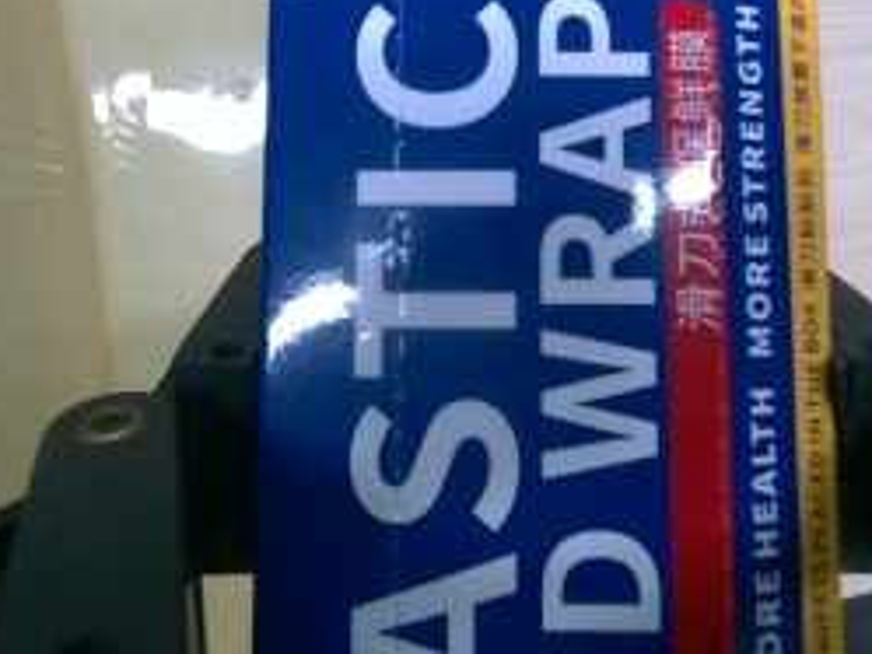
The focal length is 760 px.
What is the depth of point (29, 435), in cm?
23.2
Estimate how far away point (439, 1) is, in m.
0.074
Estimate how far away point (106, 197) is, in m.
0.321
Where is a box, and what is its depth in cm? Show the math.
Pixel: (548, 421)
Endpoints: (267, 234), (821, 234)
Size in pixels = 821 - 267 = 554 px
True size: about 5.3 cm
Depth = focal length * true size / size in pixels = 760 * 5.3 / 554 = 7.3 cm
